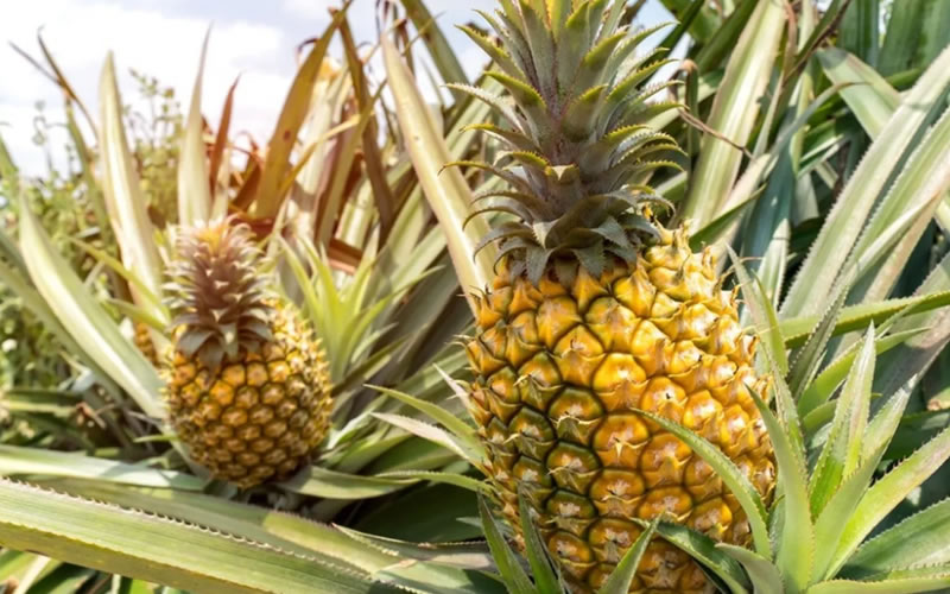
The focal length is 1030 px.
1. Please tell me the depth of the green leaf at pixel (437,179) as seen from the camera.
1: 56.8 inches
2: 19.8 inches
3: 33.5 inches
3
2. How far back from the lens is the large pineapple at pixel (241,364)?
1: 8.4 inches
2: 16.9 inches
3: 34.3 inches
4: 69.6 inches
3
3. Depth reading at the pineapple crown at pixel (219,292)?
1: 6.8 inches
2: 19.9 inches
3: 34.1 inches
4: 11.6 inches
3
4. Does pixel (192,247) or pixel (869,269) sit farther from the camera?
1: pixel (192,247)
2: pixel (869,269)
1
